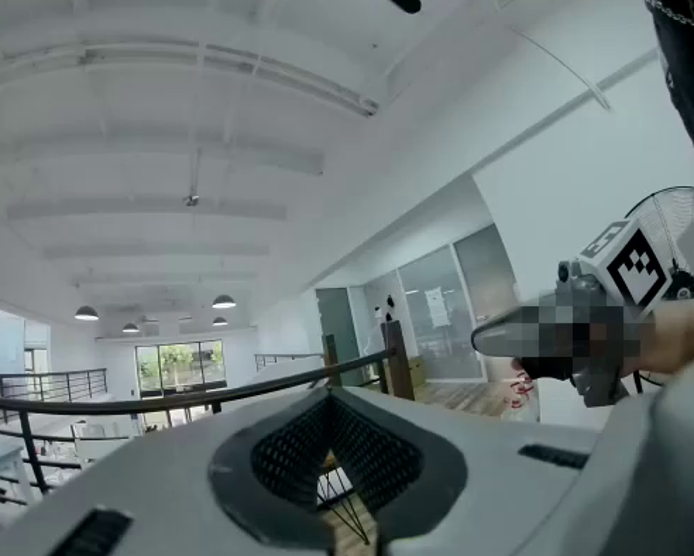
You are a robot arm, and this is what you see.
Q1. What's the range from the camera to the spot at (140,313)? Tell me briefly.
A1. It's 17.0 feet away.

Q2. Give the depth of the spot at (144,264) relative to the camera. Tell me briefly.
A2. The depth is 13.7 feet.

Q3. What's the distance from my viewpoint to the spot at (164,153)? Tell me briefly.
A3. It's roughly 6.8 feet from the lens.

